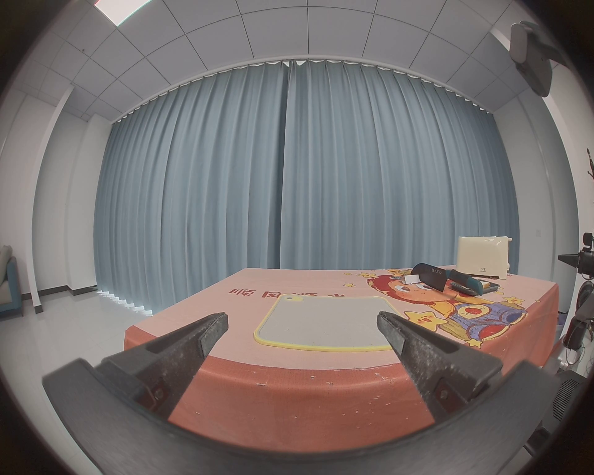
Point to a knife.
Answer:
[448, 277]

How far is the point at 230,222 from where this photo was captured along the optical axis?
1254 millimetres

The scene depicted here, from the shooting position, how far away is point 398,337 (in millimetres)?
69

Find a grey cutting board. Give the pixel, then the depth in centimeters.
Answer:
(326,323), 25.5 centimeters

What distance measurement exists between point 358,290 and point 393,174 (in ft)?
3.847

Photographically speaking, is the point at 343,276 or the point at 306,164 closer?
the point at 343,276

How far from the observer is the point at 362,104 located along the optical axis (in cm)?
118.0

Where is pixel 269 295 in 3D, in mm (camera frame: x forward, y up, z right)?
(394, -149, -69)

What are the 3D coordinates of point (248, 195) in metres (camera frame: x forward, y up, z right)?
(1.204, 0.321, -0.380)

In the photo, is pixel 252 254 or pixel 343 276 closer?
pixel 343 276

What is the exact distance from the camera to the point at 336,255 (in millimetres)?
1184

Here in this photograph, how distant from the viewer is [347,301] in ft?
1.139

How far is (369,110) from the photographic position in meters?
1.176

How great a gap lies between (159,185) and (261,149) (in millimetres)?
1134

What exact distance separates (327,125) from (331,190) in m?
0.609

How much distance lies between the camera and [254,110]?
3.965 feet

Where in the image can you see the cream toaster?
(483,257)

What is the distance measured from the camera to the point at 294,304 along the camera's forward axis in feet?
1.106

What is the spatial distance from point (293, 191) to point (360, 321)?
108.8 centimetres
